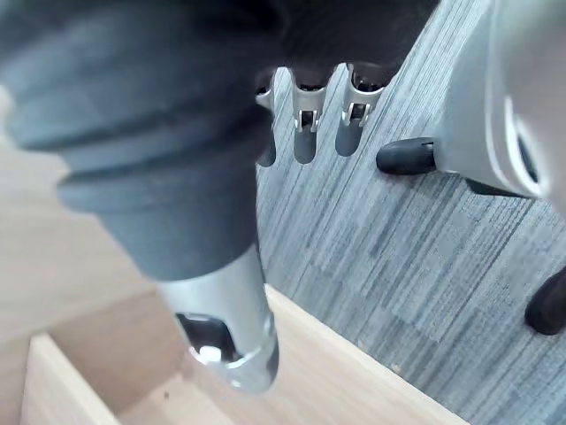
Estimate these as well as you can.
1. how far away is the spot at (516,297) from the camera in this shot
Estimated at 19.6 in.
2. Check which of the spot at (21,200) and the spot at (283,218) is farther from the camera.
I'd go with the spot at (283,218).
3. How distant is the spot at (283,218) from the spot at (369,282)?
The distance is about 10.3 in.
